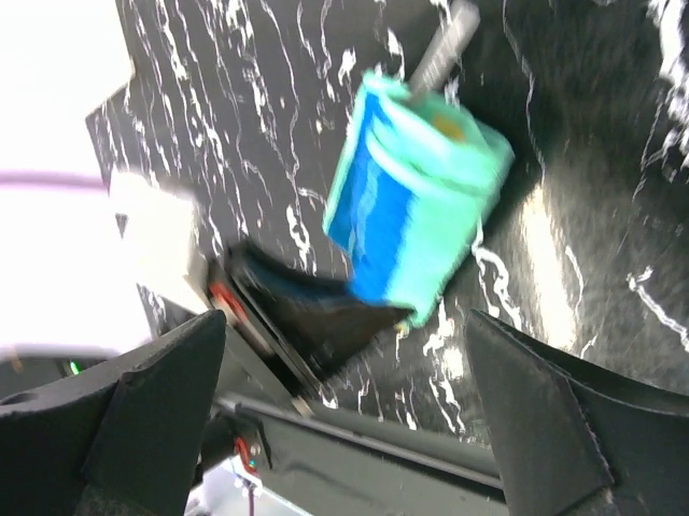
Assess if the spot at (221, 42) is at a larger distance from the camera than the spot at (190, 109). Answer yes or no. No
depth from camera for the spot at (408, 337)
Roughly is fine. Approximately 325 mm.
closest to cam between the spot at (319, 462) and the spot at (335, 99)? The spot at (335, 99) is nearer.
